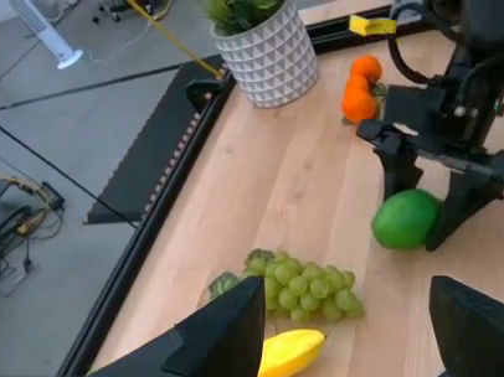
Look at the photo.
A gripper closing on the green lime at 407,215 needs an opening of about five centimetres.
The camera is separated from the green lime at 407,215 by thirty-six centimetres.
